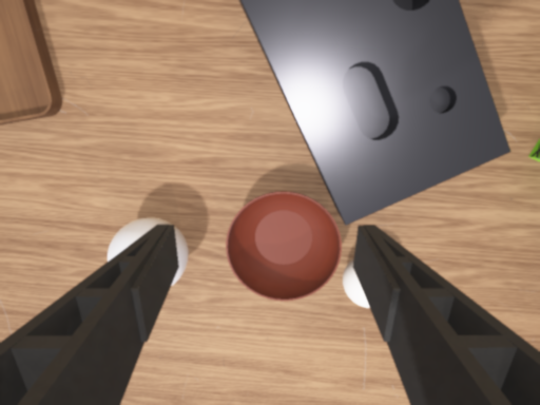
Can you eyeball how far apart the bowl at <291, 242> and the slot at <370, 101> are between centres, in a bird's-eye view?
about 12 cm
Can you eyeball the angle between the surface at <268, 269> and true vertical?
about 57°
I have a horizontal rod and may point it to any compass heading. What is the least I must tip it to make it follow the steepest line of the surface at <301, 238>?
about 0°
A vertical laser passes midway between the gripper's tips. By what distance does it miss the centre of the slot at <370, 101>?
about 8 cm
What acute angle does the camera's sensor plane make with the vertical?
about 76°
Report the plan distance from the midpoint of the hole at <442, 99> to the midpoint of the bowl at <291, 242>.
about 14 cm
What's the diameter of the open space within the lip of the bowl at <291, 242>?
about 8 cm
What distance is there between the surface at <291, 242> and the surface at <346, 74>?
about 13 cm
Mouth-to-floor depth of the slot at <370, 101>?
about 2 cm
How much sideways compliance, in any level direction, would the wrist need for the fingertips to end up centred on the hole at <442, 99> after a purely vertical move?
about 12 cm
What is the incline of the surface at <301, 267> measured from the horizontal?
about 32°
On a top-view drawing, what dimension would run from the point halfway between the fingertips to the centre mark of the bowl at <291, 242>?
about 5 cm
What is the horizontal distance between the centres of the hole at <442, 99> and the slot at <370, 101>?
about 4 cm
